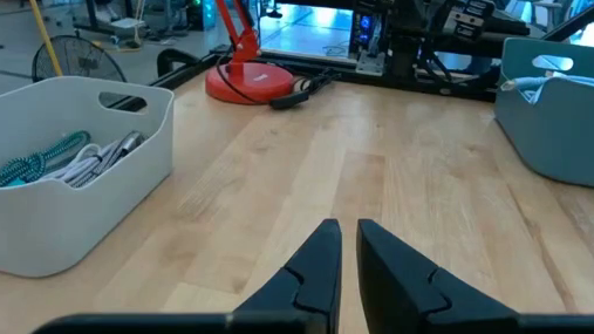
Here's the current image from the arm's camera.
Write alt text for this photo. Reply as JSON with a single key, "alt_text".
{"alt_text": "A robot gripper's view of a wooden table with a white bin of cables on the left, a gray-blue bin on the right and a red round-based stand at the back."}
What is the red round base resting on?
The wooden tabletop
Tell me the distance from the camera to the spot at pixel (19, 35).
about 3.718 metres
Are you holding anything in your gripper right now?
No, your gripper isn't holding anything.
